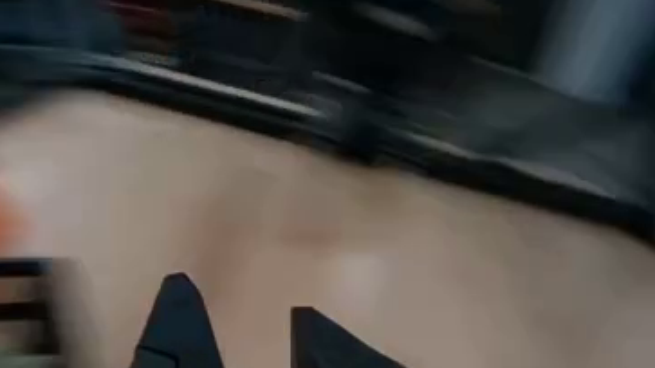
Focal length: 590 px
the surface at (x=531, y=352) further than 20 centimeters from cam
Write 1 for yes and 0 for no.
1
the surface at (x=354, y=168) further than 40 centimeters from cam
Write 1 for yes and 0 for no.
1
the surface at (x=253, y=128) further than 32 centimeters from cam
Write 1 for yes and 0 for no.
1
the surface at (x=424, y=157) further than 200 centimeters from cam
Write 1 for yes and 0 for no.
0
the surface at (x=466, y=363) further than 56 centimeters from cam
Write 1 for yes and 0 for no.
0
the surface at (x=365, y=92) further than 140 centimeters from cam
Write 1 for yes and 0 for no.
0
